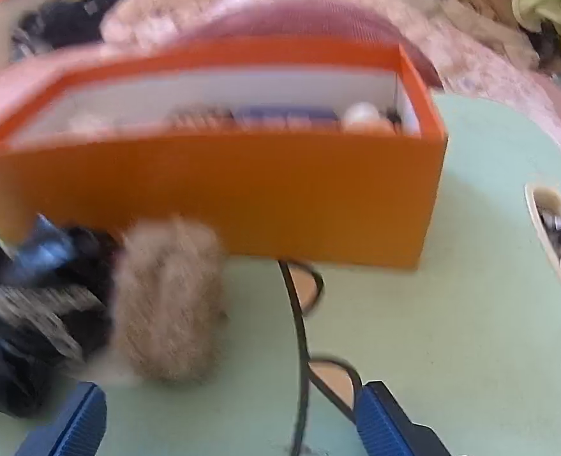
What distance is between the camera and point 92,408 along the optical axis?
8.9cm

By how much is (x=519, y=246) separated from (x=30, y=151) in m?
0.252

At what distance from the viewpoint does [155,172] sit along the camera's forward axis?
0.154 meters

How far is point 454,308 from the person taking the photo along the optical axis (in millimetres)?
161

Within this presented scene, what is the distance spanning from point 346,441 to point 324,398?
19 millimetres

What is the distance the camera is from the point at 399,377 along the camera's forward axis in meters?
0.138

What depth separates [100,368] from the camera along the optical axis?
0.142 meters

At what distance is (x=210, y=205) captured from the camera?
163mm

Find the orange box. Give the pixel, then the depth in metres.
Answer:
(230,174), 0.151 metres

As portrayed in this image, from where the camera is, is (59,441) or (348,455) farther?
(348,455)

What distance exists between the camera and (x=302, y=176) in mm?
148

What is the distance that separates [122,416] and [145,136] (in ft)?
0.355

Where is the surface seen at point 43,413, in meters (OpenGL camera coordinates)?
(-0.098, -0.075, -0.128)

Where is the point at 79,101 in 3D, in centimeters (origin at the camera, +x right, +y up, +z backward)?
(-15.1, 10.4, -26.6)

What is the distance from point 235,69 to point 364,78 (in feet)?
0.282

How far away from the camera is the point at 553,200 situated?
0.222 m

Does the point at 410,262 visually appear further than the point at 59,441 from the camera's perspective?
Yes

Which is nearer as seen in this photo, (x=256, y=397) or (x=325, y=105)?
(x=256, y=397)
